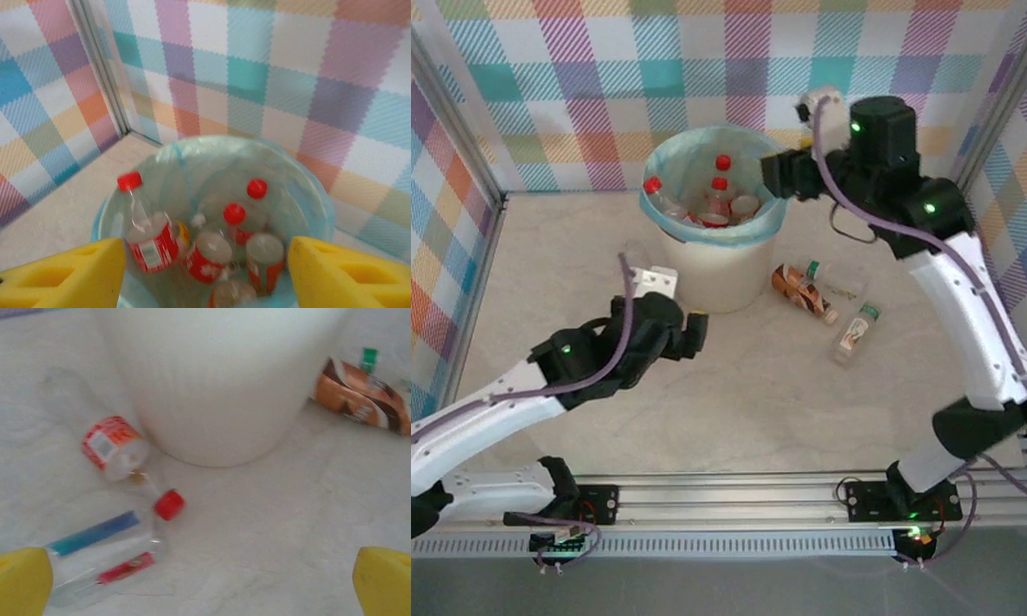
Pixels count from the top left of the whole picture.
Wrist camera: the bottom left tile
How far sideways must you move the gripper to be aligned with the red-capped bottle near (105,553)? left: 8.8cm
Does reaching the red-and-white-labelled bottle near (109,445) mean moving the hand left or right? left
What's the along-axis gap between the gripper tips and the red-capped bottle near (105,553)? 15.8cm
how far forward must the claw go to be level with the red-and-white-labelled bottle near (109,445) 24.0cm
